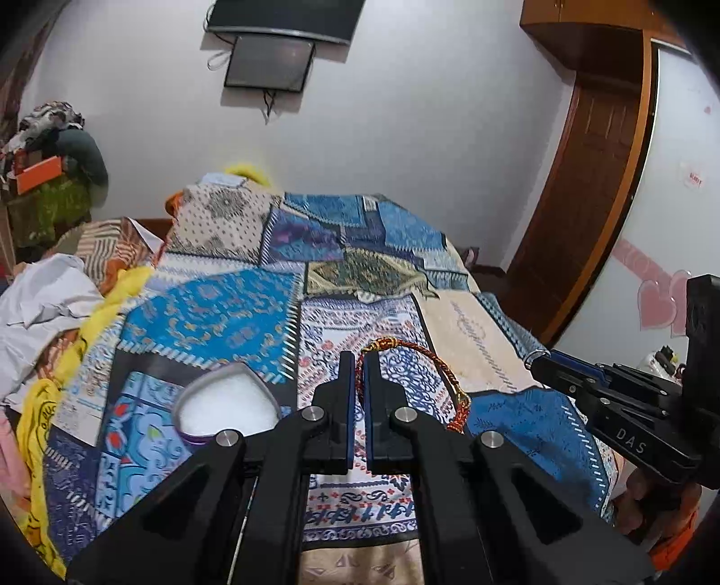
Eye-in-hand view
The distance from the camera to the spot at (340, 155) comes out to 1.392 m.
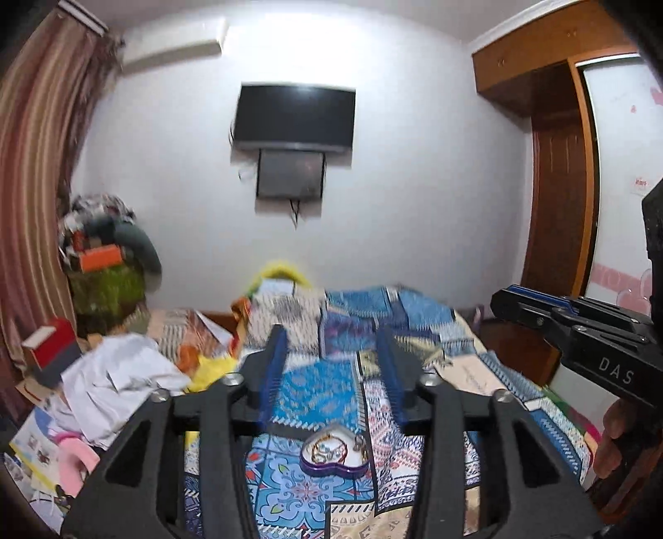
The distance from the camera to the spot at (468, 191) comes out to 1.714 m.
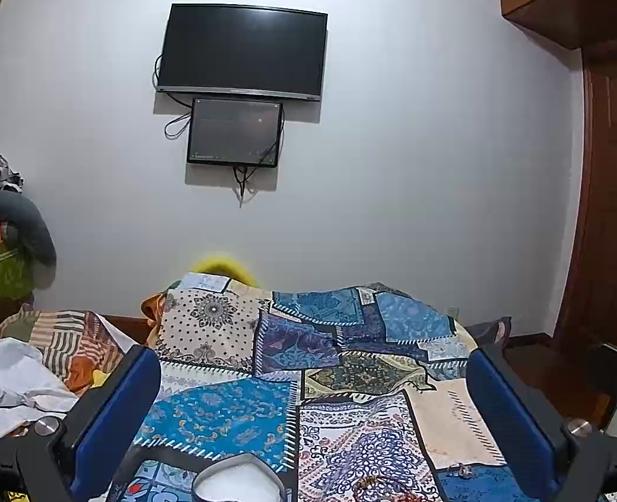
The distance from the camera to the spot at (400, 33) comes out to 1.579 m.
